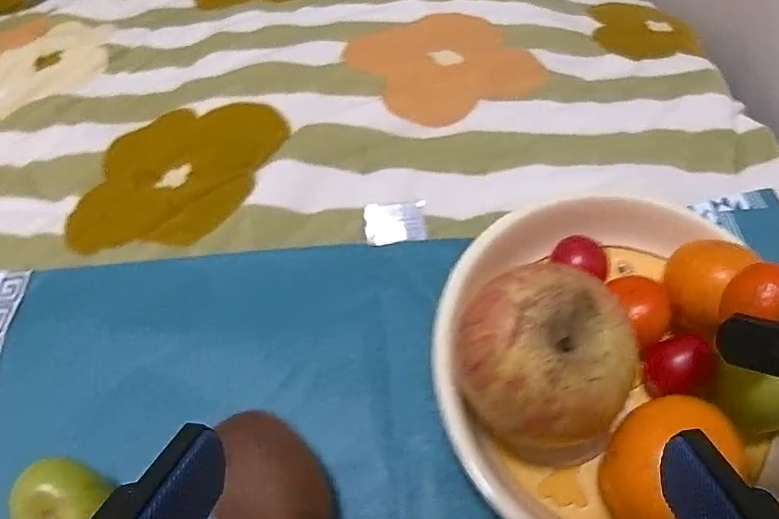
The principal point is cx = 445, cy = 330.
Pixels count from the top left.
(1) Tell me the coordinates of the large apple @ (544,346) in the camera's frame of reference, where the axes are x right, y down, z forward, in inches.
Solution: (1.4, 0.9, 7.0)
